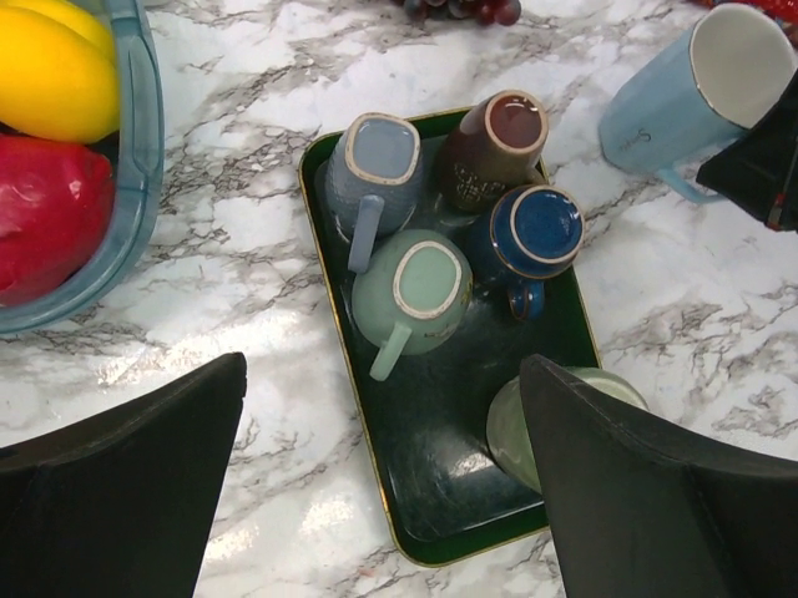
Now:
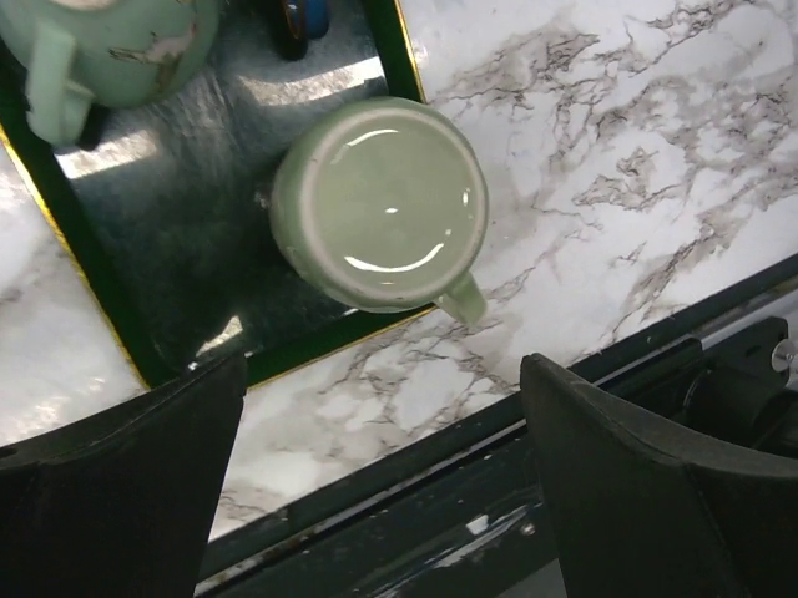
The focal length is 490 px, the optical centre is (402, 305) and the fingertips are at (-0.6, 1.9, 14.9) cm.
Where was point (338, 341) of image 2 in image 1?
[526, 528]
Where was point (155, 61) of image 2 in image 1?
[441, 336]
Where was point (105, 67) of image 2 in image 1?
[417, 341]
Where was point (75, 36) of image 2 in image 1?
[412, 329]
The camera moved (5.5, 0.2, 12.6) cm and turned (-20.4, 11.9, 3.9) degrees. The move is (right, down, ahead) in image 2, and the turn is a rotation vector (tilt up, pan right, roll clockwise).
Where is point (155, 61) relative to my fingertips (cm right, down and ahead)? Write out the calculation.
In image 1: (441, 336)
Lens distortion: small
Corrected for the turn = (441, 336) rotated by (20.4, -11.9, -3.9) degrees = (333, 157)
Shift in x = 333 − 155 = 178 px
Pixels from centre = 333 − 402 = -69 px
Depth = (focal length × move right − pixels from centre × move ahead) ÷ shift = (490 × 5.5 − (-69) × 12.6) ÷ 178 = (2695 − (-869.4)) ÷ 178 = 3564.4 ÷ 178 = 20.0 cm
Right of the camera ≈ -10.2 cm
Down from the camera ≈ -10.0 cm
Offset = (right, down, depth) − fingertips = (-10.2, -10.0, 20.0) − (-0.6, 1.9, 14.9) = (-9.6, -11.9, 5.1) cm
Is that point where the fingertips would close? no
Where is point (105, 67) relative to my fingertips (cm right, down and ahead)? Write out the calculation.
In image 1: (417, 341)
Lens distortion: small
Corrected for the turn = (417, 341) rotated by (20.4, -11.9, -3.9) degrees = (308, 164)
Shift in x = 308 − 105 = 203 px
Pixels from centre = 308 − 402 = -94 px
Depth = (focal length × move right − pixels from centre × move ahead) ÷ shift = (490 × 5.5 − (-94) × 12.6) ÷ 203 = (2695 − (-1184.4)) ÷ 203 = 3879.4 ÷ 203 = 19.1 cm
Right of the camera ≈ -11.8 cm
Down from the camera ≈ -9.4 cm
Offset = (right, down, depth) − fingertips = (-11.8, -9.4, 19.1) − (-0.6, 1.9, 14.9) = (-11.2, -11.3, 4.2) cm
Is that point where the fingertips would close? no
